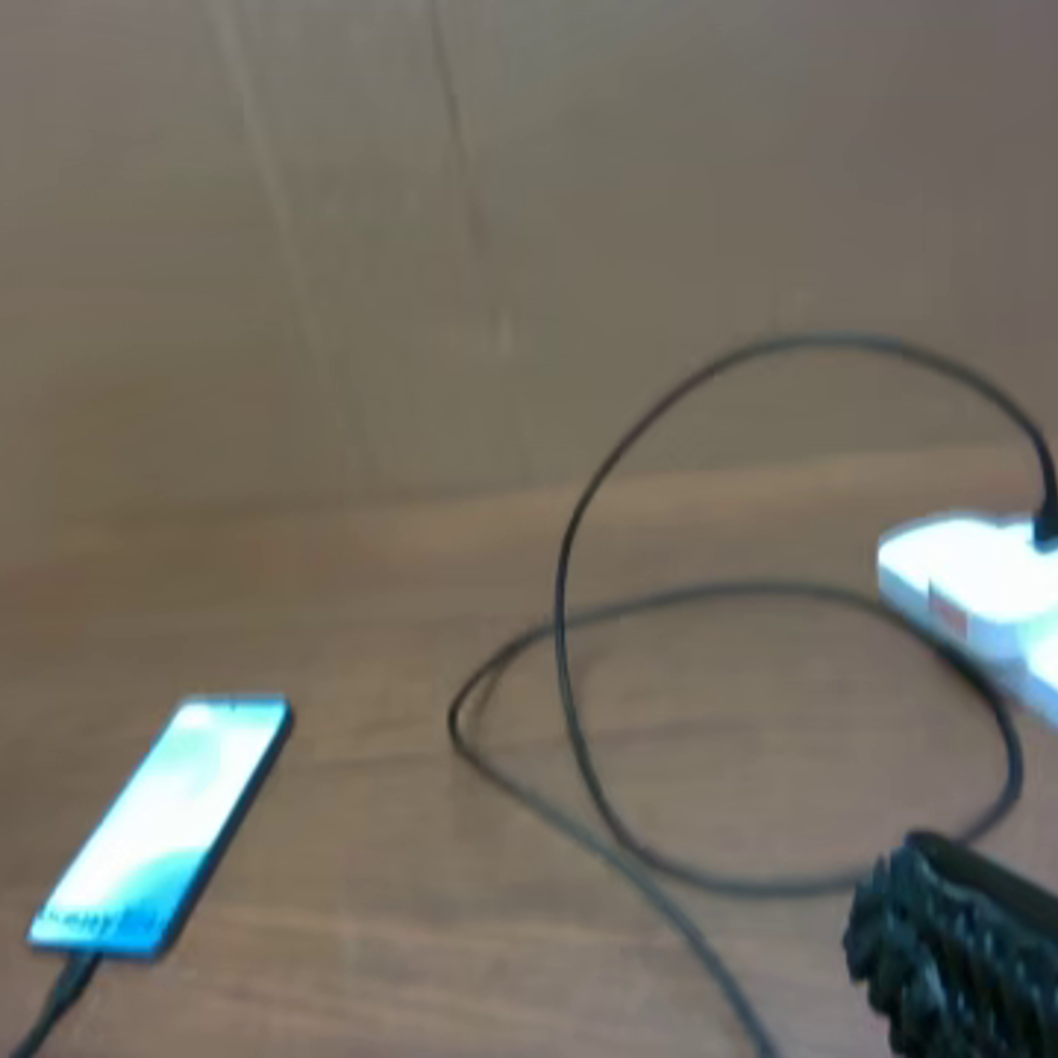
Figure out the length of the phone. In centimeters, please. Number only.
Answer:
15.9
what is distance of the phone to the camera
In centimeters, please. Number only.
Answer:
42.7
